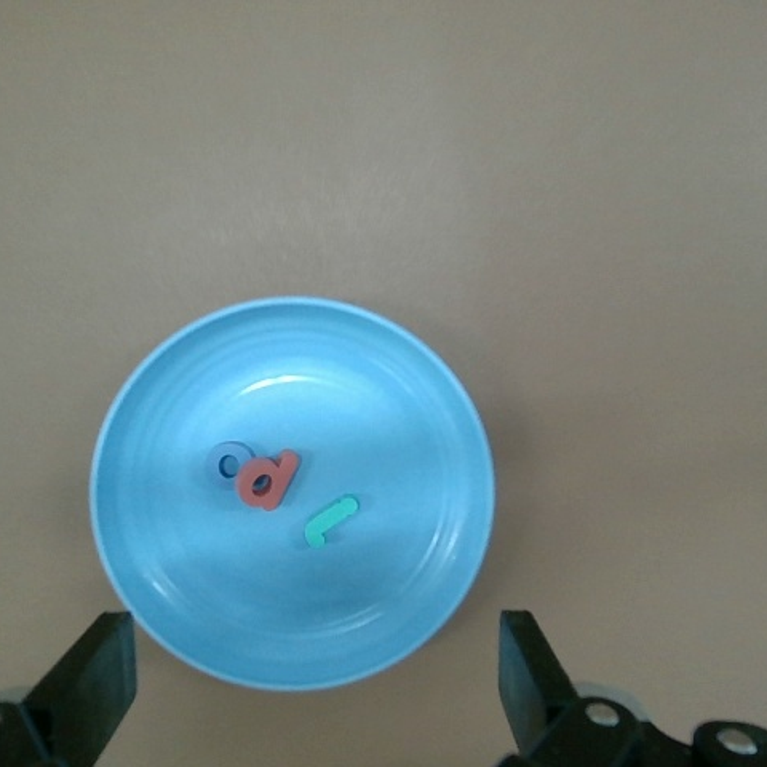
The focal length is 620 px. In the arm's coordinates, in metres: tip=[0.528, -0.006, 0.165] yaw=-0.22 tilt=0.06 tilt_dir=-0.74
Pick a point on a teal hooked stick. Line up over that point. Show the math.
Teal hooked stick: at (347, 504)
Where the gripper would land: (323, 472)
Offset right in the image ≈ 0.012 m
Offset up in the image ≈ -0.015 m
Image right, in the arm's axes = (cos(yaw), sin(yaw)) = (cos(-0.22), sin(-0.22)) = (0.976, -0.218)
Image up, in the arm's axes = (-sin(yaw), cos(yaw)) = (0.218, 0.976)
Move = offset right × image right + offset up × image up = 0.012 × (0.976, -0.218) + (-0.015) × (0.218, 0.976) = (0.008, -0.017) m
Goal = tip + move = (0.528, -0.006) + (0.008, -0.017) = (0.536, -0.023) m
Distance to move = √(0.008² + (-0.017)²) = 0.019 m
Lined up already (within 0.02 m)? 0.019 < 0.02, so yes
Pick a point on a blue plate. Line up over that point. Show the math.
Blue plate: at (318, 379)
Where the gripper would land: (323, 472)
Offset right in the image ≈ -0.002 m
Offset up in the image ≈ 0.050 m
Image right, in the arm's axes = (cos(yaw), sin(yaw)) = (cos(-0.22), sin(-0.22)) = (0.976, -0.218)
Image up, in the arm's axes = (-sin(yaw), cos(yaw)) = (0.218, 0.976)
Move = offset right × image right + offset up × image up = -0.002 × (0.976, -0.218) + 0.050 × (0.218, 0.976) = (0.009, 0.049) m
Goal = tip + move = (0.528, -0.006) + (0.009, 0.049) = (0.537, 0.043) m
Distance to move = √(0.009² + 0.049²) = 0.050 m
Lined up already (within 0.02 m)? 0.050 ≥ 0.02, so no
